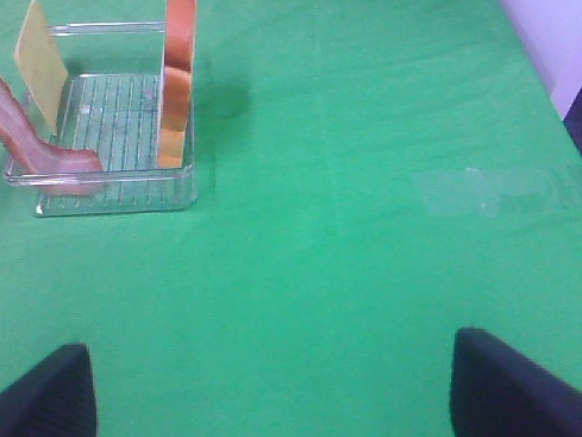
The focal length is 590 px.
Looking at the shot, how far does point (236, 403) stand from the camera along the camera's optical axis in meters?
0.360

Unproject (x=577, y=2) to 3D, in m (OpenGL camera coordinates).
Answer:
(0.279, 0.210, -0.602)

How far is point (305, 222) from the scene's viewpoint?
0.454 metres

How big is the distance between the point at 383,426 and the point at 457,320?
9.3cm

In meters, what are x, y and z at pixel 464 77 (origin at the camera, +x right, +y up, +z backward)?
(0.165, 0.134, -0.579)

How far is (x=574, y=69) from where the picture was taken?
2.082 ft

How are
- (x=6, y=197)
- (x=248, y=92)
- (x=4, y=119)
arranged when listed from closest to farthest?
(x=4, y=119) < (x=6, y=197) < (x=248, y=92)

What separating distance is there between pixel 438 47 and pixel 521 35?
13.8 cm

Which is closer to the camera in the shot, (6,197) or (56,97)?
(6,197)

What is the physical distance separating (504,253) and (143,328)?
26.3 cm

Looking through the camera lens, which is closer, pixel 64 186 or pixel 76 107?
pixel 64 186

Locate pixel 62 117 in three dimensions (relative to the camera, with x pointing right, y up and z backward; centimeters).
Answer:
(-20.0, 8.9, -51.6)

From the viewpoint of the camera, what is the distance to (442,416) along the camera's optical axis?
0.363 m

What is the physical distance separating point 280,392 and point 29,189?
0.244 meters

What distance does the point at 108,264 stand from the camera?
0.418 m

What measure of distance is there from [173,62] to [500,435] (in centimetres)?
35.5

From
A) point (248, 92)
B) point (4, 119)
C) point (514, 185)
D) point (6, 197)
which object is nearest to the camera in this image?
point (4, 119)

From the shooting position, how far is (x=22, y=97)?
531mm

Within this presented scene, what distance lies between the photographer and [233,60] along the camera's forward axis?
58.0 centimetres

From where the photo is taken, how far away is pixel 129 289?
40.6cm

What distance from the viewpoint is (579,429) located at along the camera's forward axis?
3.24 inches

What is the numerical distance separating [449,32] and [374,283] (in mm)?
330
